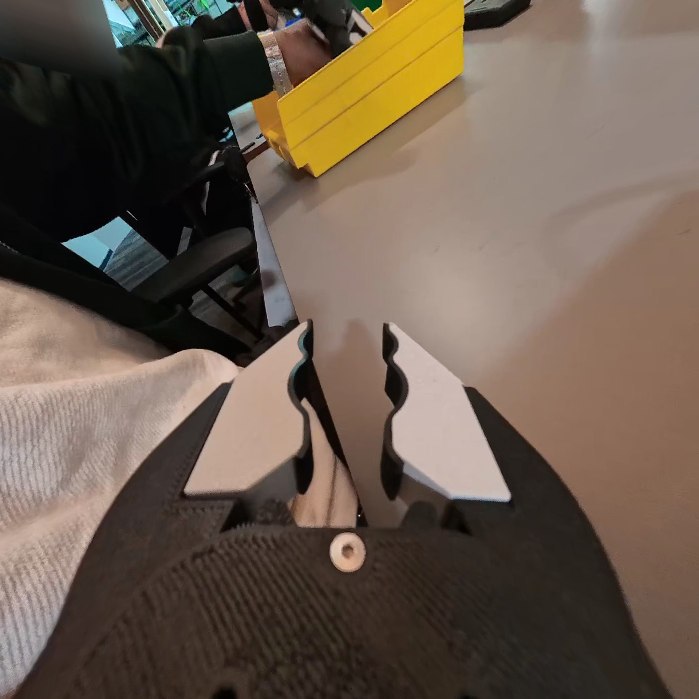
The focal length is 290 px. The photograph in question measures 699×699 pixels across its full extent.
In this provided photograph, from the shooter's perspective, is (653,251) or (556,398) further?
(653,251)

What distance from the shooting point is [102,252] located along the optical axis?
11.273 feet

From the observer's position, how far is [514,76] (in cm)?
36.6

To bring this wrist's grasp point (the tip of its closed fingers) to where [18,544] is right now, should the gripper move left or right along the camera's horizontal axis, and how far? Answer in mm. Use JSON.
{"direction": "left", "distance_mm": 146}

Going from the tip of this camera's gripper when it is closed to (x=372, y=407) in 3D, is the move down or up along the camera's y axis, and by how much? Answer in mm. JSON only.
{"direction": "down", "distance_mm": 52}

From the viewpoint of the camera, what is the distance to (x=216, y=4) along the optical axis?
164.98 inches

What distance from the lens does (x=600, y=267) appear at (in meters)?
0.181

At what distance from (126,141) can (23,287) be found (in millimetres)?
241

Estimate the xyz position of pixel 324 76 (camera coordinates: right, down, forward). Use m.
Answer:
(-0.031, -0.331, 0.356)

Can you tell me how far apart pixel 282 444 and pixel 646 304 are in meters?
0.202

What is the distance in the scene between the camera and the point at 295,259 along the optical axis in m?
0.338

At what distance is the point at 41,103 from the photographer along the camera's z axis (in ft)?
0.953

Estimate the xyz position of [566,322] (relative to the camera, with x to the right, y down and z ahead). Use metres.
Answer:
(0.127, -0.016, 0.171)

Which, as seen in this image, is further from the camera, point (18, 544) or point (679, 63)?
point (679, 63)

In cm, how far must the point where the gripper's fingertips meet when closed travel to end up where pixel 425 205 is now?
20.5

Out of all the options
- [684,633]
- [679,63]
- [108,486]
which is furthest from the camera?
[679,63]

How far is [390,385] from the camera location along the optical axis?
11.3 centimetres

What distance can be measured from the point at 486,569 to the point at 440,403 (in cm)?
4.3

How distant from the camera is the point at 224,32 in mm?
713

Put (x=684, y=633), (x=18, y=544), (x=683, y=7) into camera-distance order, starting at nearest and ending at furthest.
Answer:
(x=684, y=633) → (x=18, y=544) → (x=683, y=7)

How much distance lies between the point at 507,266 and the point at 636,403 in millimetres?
114

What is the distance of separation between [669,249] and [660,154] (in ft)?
0.320

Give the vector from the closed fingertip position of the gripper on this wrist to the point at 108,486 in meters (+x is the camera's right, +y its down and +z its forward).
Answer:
(-0.137, 0.092, 0.014)

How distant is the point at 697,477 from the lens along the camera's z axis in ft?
0.380

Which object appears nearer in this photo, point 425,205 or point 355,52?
point 425,205

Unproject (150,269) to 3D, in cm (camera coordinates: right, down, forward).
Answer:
(-182.1, -73.0, 269.0)

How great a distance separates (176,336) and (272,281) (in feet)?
1.943
